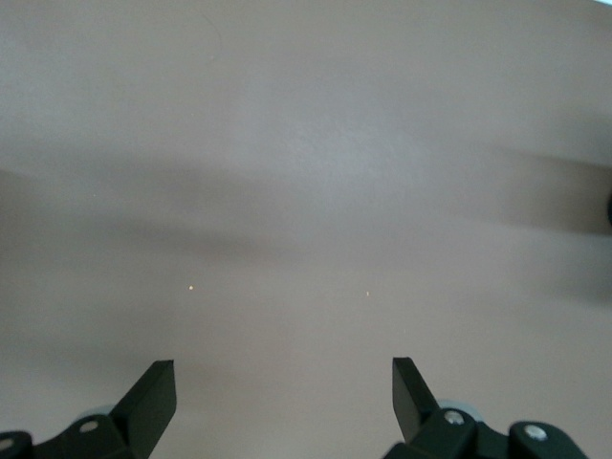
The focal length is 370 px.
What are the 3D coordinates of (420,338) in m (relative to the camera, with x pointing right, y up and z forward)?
(0.164, -0.157, 0.542)

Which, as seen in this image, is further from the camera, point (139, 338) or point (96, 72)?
point (139, 338)

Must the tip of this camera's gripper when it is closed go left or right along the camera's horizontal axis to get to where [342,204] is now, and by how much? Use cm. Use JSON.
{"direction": "right", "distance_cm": 5.7}

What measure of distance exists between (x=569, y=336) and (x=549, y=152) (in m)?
0.28

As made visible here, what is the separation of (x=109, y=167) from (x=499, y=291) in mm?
564

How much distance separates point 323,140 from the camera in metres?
0.48

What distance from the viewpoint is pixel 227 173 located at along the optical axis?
48.3cm

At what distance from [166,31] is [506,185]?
1.596ft

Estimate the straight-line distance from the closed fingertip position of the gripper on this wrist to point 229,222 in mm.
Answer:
351

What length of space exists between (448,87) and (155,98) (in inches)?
14.83

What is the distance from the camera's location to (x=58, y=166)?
1.528 ft

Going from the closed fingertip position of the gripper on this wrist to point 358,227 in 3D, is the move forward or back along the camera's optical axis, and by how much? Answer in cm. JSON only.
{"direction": "forward", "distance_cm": 34.3}

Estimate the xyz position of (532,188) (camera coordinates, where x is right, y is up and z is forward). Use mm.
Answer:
(313, 59, 514)

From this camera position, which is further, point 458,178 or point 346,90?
point 458,178

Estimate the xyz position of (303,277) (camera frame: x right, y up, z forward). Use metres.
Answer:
(-0.007, -0.065, 0.514)

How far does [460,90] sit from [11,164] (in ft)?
1.91

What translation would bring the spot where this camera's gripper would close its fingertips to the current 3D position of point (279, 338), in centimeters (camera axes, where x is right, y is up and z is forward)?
(-3.0, -9.4, 36.4)

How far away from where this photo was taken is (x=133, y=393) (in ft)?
0.40

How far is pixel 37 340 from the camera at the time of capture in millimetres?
503

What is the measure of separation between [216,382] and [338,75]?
45.6cm

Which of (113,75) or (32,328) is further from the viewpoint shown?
(32,328)

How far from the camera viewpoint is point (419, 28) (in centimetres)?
46.6

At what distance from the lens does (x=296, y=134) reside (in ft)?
1.57

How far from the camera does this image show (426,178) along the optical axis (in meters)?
0.50

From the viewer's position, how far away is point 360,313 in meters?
0.53
